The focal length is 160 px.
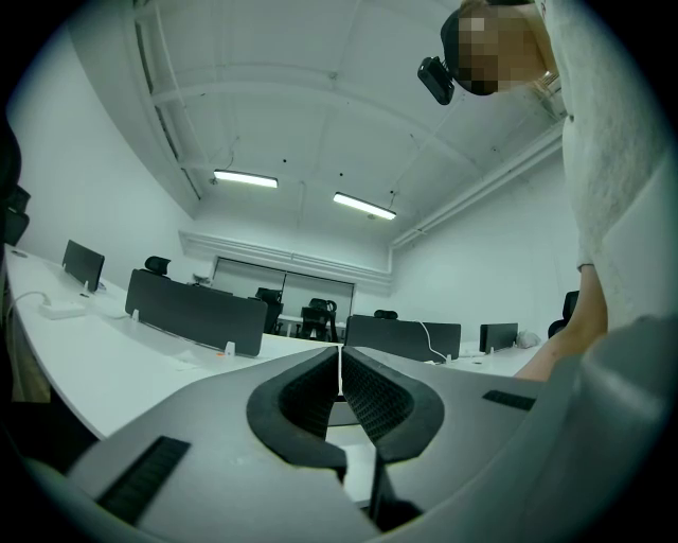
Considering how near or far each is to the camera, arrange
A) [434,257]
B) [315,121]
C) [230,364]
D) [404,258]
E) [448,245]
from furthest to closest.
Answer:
[404,258], [434,257], [448,245], [315,121], [230,364]

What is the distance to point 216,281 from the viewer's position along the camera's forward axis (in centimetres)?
327.2

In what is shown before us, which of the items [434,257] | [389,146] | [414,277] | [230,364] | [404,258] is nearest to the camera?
[230,364]

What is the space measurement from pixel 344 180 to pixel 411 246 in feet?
7.211

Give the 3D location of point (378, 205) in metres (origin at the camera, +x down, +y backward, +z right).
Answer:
(-1.423, -3.340, 0.900)

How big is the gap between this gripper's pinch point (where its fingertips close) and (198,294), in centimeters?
78.0

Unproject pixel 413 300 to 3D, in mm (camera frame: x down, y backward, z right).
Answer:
(681, -3291, 1661)

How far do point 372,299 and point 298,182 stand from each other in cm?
322.9

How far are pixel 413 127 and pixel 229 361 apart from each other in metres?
2.835

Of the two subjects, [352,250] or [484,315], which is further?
[352,250]

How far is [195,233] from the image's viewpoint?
270.2 cm

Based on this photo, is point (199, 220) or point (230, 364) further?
point (199, 220)

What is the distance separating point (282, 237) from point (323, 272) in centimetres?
127.4

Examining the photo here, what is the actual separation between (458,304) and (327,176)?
326.3 centimetres

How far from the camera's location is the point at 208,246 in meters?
3.045

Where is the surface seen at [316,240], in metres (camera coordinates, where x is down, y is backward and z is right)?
(-0.712, -3.816, -0.524)

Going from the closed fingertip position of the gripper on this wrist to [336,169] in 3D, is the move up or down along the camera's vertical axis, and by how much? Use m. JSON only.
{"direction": "up", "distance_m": 1.869}

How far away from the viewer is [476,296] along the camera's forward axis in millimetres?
1991

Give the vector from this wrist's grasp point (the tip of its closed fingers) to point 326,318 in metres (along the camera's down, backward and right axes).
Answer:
(0.878, -2.848, -0.218)

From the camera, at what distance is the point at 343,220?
394.0 cm

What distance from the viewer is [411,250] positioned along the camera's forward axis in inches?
144.91

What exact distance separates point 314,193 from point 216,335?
10.595ft

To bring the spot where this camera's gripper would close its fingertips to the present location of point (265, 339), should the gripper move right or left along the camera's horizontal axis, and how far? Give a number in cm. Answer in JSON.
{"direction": "left", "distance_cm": 49.4}

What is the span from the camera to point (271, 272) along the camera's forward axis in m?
3.690

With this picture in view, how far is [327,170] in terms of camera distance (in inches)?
104.88

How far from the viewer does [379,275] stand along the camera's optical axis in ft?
12.614
